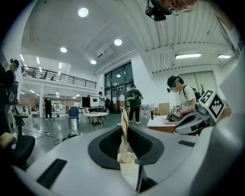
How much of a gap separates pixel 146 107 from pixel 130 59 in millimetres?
3923

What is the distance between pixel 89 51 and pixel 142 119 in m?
6.645

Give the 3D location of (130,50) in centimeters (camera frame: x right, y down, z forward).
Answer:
(59.5, -391.0, 397.9)

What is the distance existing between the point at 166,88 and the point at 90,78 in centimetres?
704.6

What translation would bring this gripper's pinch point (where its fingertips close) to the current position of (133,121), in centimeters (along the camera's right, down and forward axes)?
(47.6, 107.8, 237.2)

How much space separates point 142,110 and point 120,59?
440.1 cm

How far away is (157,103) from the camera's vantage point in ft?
10.185

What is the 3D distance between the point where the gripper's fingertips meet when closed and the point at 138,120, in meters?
2.364

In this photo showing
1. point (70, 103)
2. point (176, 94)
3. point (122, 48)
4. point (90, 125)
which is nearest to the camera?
point (90, 125)

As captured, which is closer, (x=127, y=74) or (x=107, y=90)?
(x=127, y=74)

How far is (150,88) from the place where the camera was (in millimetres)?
3359

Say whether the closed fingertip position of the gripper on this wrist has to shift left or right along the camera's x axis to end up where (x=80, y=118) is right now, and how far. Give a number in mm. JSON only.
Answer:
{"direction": "left", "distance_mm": 2829}

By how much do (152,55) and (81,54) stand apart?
593.4cm

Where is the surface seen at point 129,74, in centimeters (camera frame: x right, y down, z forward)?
(50.4, -192.3, 460.2)

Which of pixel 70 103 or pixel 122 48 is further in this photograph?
pixel 70 103

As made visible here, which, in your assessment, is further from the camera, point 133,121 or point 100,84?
point 100,84

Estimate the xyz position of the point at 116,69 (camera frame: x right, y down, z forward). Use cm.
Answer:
(-64.2, -274.0, 529.0)

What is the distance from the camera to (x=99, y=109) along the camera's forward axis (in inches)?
96.70

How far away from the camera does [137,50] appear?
141.48 inches

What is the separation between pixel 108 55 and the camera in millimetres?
4251

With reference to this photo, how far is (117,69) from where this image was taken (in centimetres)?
527.1

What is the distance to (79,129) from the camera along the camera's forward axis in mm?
1601

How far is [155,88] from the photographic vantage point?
10.562 ft

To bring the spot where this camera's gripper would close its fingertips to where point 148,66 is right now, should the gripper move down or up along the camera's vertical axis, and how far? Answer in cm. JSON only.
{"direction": "up", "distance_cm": 139.7}

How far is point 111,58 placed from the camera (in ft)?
16.068

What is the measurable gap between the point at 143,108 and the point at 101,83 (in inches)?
188.61

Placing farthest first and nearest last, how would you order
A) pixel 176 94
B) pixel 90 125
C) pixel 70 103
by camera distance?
pixel 70 103, pixel 176 94, pixel 90 125
